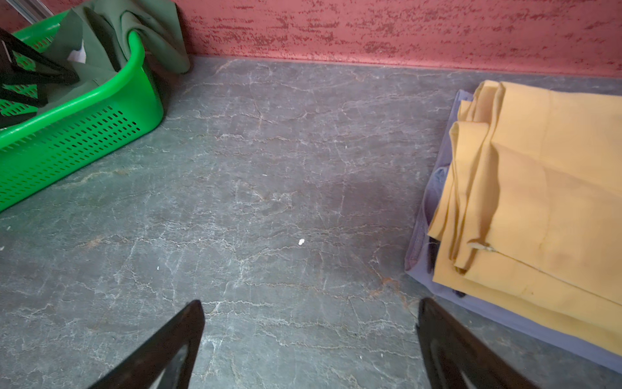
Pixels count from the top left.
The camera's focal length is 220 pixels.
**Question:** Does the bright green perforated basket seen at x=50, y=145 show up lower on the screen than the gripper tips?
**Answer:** No.

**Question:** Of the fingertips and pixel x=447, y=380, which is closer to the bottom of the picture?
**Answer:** Pixel x=447, y=380 is closer to the bottom edge than the fingertips.

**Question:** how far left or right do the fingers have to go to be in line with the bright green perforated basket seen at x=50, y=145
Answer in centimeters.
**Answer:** The lateral move that lines the hand up with the bright green perforated basket seen at x=50, y=145 is 33.8 cm left.

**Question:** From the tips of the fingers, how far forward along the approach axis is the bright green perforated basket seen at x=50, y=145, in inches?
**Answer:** Only counting the approach direction, the bright green perforated basket seen at x=50, y=145 is forward of the fingertip plane by 8.4 in.

